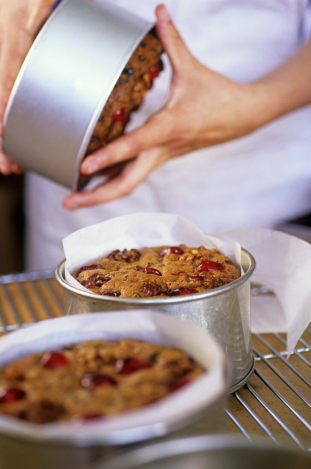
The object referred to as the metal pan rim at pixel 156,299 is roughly 143 mm long.
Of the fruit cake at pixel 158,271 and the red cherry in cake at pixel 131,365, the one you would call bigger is the fruit cake.
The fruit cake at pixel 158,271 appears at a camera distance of 647 mm.
